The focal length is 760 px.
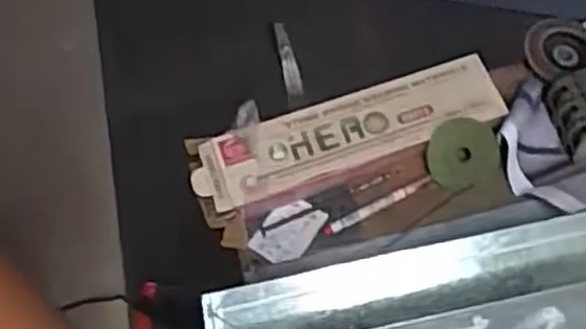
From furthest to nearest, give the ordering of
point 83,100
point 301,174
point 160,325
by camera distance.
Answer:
point 83,100 > point 160,325 > point 301,174

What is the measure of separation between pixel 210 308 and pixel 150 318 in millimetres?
634

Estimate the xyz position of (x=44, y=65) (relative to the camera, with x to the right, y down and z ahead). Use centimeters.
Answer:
(-65.3, -26.1, 201.5)

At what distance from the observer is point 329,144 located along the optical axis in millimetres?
822

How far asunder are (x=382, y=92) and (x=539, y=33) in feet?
0.66

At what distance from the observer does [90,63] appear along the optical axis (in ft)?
6.55

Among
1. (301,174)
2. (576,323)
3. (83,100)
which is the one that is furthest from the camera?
(83,100)

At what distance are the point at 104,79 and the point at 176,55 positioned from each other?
0.779ft

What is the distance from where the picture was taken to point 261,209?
814 millimetres

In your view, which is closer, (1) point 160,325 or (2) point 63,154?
(1) point 160,325

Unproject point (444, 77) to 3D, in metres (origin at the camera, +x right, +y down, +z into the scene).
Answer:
(0.167, -0.096, 0.838)

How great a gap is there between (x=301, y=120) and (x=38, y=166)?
162.8 centimetres

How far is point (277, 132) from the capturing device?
81.4 cm

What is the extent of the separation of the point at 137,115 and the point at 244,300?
56.55 inches

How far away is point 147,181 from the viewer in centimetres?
223.4

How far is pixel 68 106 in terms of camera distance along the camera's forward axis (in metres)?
2.12

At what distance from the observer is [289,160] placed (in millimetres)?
808

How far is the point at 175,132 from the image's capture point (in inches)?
82.74

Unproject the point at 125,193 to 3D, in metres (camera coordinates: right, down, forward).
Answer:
(-0.497, 0.087, 2.270)

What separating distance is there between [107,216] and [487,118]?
1.70m

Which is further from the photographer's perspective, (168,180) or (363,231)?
(168,180)

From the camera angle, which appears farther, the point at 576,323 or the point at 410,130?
the point at 410,130

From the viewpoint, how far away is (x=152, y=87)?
6.689ft
